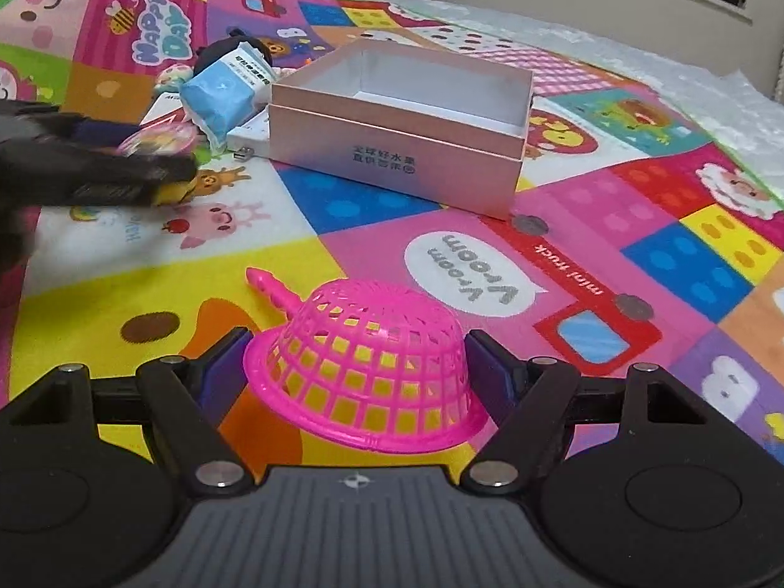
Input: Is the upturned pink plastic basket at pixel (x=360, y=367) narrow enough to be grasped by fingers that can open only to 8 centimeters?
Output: yes
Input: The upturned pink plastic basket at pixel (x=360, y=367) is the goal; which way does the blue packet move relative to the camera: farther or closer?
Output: closer
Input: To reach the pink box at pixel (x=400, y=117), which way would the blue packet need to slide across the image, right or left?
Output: right
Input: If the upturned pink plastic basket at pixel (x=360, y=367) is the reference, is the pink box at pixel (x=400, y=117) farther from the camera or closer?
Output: farther
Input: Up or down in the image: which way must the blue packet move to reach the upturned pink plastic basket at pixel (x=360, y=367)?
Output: down
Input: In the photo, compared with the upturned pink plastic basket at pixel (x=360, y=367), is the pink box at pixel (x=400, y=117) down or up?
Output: up
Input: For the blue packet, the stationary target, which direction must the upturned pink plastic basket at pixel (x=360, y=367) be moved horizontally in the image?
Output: left
